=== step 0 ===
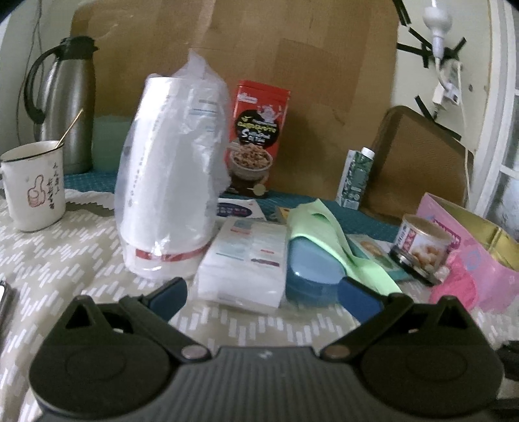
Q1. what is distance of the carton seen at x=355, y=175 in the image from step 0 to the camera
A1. 46.4 cm

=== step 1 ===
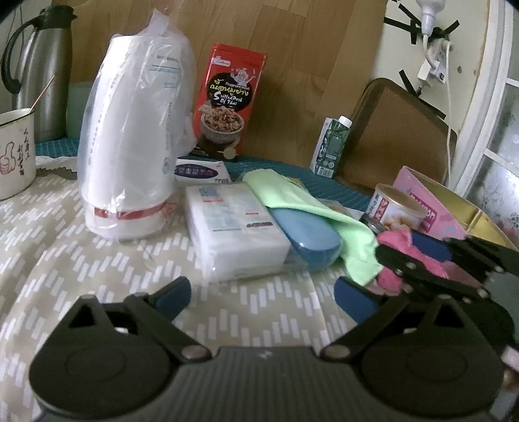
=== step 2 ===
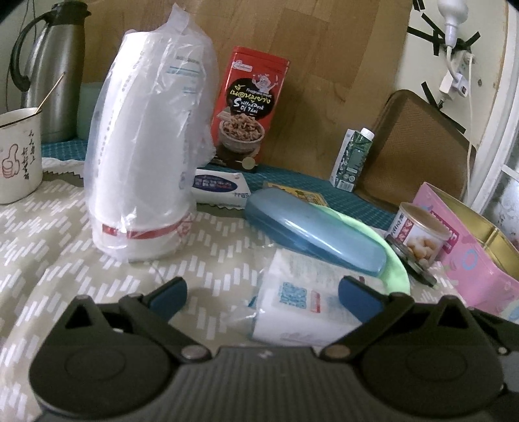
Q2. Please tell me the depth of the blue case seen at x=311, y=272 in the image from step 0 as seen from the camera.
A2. 18.3 cm

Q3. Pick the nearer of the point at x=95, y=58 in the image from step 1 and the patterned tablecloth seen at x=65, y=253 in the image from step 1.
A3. The patterned tablecloth seen at x=65, y=253 in the image from step 1

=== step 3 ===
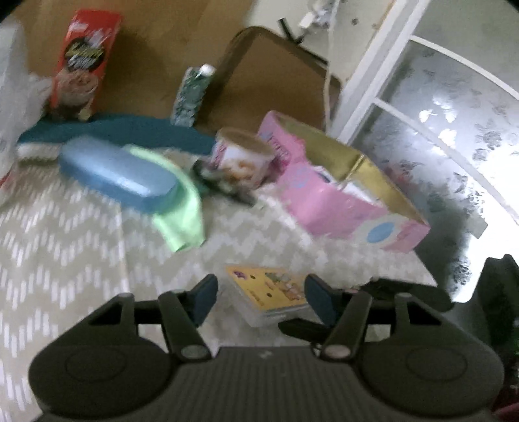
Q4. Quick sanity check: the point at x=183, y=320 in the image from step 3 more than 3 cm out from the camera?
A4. Yes

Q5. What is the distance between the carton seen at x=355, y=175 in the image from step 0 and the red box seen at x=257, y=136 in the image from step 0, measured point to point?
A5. 22.3 cm

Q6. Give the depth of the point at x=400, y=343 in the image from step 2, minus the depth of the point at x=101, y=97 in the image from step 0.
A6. -32.8 cm

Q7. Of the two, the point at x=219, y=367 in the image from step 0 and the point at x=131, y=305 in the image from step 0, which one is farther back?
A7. The point at x=131, y=305 in the image from step 0

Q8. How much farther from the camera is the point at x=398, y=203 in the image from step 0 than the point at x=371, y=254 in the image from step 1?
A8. 33.5 cm

